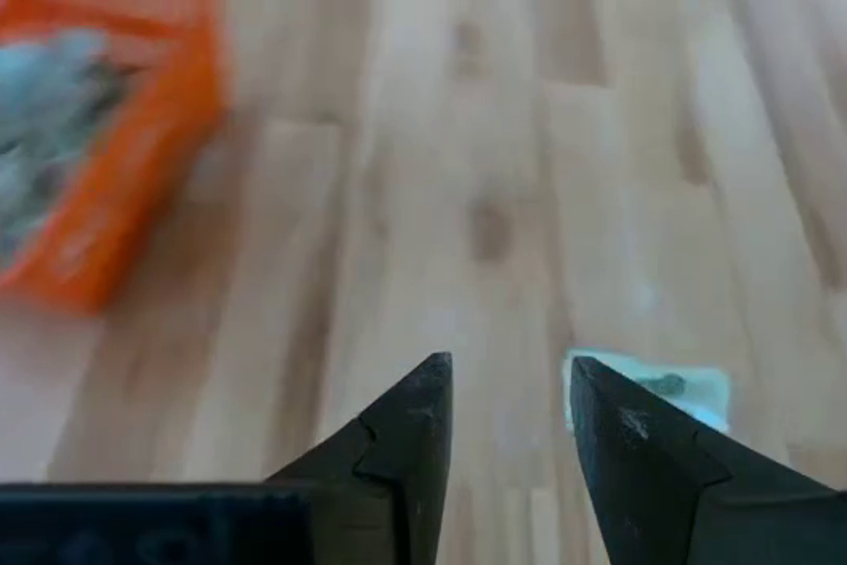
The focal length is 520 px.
Operator: Is the gripper more to the left than the orange basket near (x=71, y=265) is?
Robot: No
Operator: Compute the distance along the gripper's forward axis from the finger tips to the orange basket. Report lengths in centimetres. Leave out the unit.
Robot: 6.8
